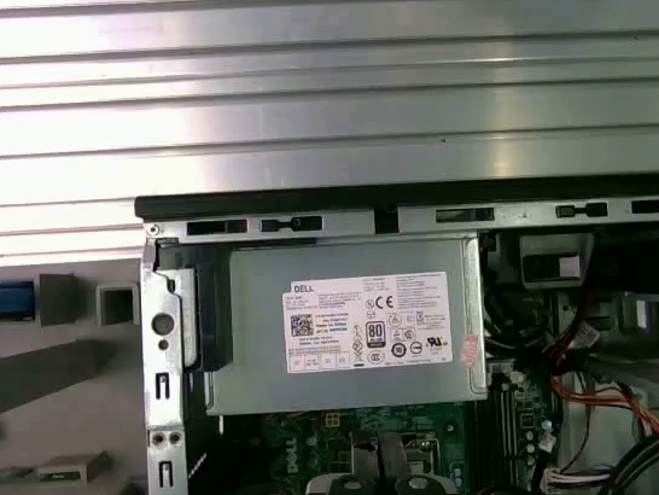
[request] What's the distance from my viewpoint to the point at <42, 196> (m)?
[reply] Estimated at 0.390 m.
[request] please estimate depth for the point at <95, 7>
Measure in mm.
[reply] Somewhere near 399 mm.
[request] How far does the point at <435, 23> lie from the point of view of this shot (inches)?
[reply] 15.5 in.
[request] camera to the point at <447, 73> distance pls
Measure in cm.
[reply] That's 39.1 cm.
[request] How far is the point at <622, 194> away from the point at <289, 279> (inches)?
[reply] Best guess: 6.2 in.
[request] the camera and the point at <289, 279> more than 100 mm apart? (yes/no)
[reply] Yes
